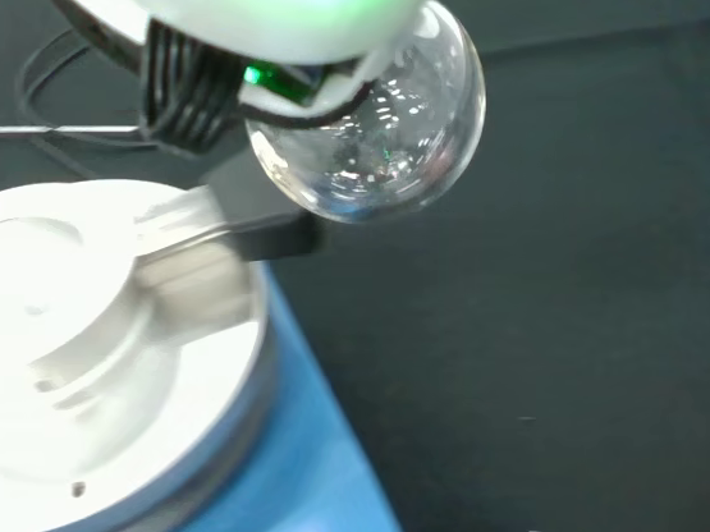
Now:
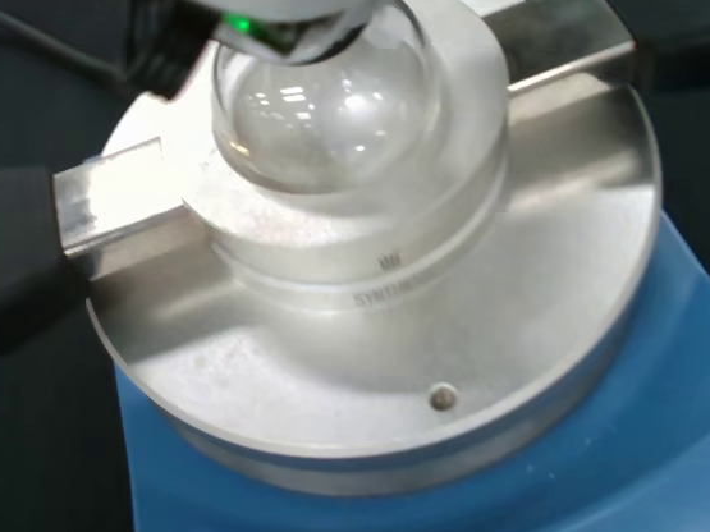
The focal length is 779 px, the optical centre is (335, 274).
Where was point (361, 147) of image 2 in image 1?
[18, 303]
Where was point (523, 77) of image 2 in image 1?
[155, 251]
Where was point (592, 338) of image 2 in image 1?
[196, 435]
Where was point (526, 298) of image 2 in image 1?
[155, 410]
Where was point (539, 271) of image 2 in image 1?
[168, 390]
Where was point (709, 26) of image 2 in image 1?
[274, 215]
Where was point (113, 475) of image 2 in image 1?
out of view
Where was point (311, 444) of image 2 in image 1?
out of view
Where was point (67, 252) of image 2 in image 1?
out of view
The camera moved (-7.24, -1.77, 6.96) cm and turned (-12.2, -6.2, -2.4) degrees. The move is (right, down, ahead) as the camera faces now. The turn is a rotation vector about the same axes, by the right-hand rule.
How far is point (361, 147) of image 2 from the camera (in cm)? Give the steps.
Match in image 1: (18, 303)
Lens distortion: small
Without the rotation = (18, 303) rotated by (12.2, 6.2, 2.4) degrees = (111, 126)
Parallax in x = 111 − 361 = -250 px
Pixels from centre = 111 − 335 = -224 px
Depth = (focal length × move right − pixels from centre × move ahead) ÷ parallax = (779 × (-7.24) − (-224) × 6.96) ÷ (-250) = (-5639.96 − (-1559.04)) ÷ (-250) = -4080.92 ÷ (-250) = 16.3 cm
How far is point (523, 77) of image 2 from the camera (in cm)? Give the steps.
Match in image 1: (155, 251)
Lens distortion: small
Without the rotation = (155, 251) rotated by (12.2, 6.2, 2.4) degrees = (243, 77)
Parallax in x = 243 − 523 = -280 px
Pixels from centre = 243 − 335 = -92 px
Depth = (focal length × move right − pixels from centre × move ahead) ÷ parallax = (779 × (-7.24) − (-92) × 6.96) ÷ (-280) = (-5639.96 − (-640.32)) ÷ (-280) = -4999.64 ÷ (-280) = 17.9 cm
